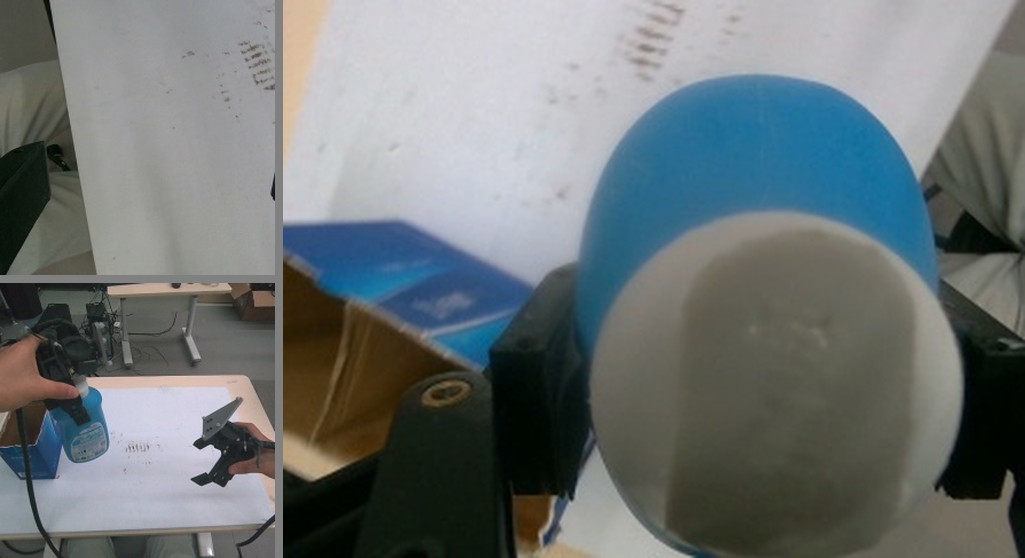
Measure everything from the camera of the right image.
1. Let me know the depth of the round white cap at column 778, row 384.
63 mm from the camera.
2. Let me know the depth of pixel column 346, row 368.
314 mm from the camera.
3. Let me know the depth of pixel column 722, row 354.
63 mm from the camera.
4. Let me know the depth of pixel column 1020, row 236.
523 mm from the camera.
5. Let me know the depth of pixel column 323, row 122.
460 mm from the camera.
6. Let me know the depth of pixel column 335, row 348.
413 mm from the camera.
